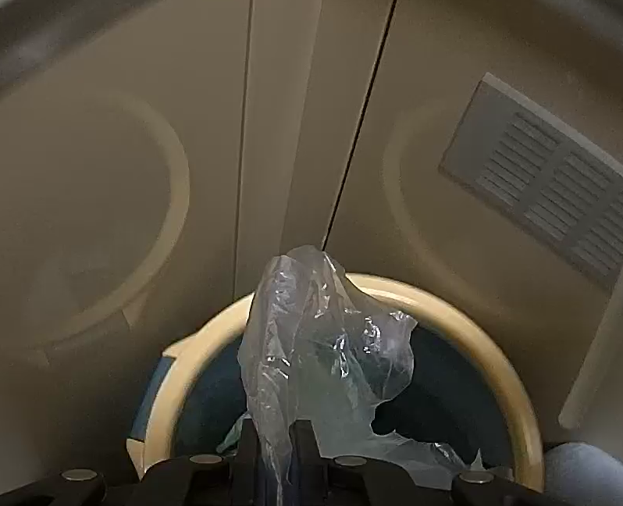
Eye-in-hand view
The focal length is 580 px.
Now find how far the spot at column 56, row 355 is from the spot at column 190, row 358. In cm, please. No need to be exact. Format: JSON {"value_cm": 12}
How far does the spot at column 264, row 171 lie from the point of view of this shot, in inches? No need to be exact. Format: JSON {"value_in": 17}
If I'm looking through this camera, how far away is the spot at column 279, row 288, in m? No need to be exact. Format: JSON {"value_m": 0.15}
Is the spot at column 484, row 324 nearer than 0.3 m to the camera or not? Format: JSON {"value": false}
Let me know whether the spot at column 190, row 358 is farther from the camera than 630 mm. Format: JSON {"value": false}
